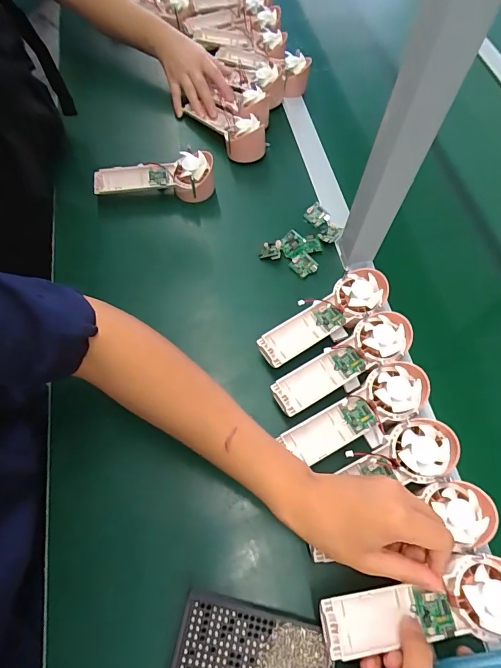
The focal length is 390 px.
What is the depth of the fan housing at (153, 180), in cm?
58.4
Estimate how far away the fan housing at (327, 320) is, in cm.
48.6
